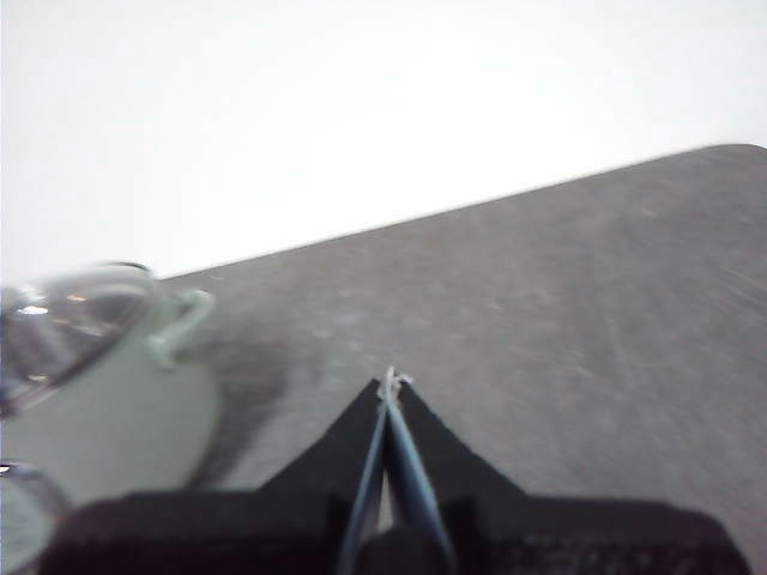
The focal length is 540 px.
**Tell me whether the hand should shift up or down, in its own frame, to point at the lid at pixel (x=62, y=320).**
Down.

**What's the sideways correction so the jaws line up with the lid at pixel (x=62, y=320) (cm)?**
26.4cm to the left.

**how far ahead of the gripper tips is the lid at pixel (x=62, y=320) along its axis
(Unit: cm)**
~28.2cm.

